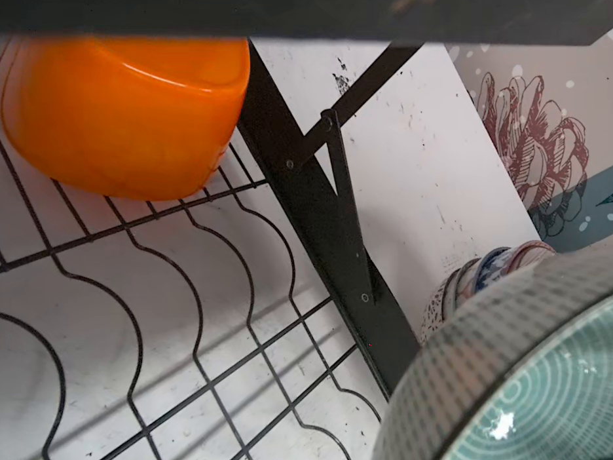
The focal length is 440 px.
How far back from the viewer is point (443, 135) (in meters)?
0.55

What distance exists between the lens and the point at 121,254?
242mm

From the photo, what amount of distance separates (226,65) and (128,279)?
0.11 m

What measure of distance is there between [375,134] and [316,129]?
21.0 cm

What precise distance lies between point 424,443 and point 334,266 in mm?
235

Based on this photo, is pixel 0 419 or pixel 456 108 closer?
pixel 0 419

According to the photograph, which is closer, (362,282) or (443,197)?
(362,282)

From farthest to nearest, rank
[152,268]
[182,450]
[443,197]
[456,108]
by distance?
[456,108]
[443,197]
[152,268]
[182,450]

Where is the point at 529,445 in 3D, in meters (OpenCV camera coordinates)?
(0.070, 0.063, 0.128)

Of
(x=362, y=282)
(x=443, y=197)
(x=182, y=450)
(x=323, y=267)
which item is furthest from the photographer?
(x=443, y=197)

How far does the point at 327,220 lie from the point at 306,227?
0.02m

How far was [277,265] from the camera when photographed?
0.30 meters

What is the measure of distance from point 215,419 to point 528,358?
20.2 cm

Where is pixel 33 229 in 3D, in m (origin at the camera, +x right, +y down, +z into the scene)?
(-0.122, 0.000, 0.225)

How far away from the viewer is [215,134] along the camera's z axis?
24.2cm

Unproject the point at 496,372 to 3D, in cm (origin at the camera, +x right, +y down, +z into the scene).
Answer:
(2.9, 2.0, 6.2)

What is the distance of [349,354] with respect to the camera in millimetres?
300

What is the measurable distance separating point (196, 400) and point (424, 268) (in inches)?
10.23

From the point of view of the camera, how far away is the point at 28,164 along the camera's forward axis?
0.774 feet

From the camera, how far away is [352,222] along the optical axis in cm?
27.4

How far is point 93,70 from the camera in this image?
0.641ft

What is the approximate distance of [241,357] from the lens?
25.5 cm
